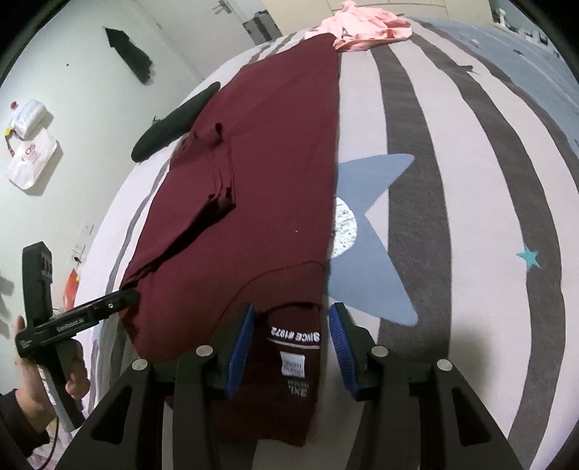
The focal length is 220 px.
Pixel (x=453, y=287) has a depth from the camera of 9 cm.
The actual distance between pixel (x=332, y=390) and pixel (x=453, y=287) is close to 8 cm.
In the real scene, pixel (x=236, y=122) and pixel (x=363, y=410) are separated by 33 cm, point to point.
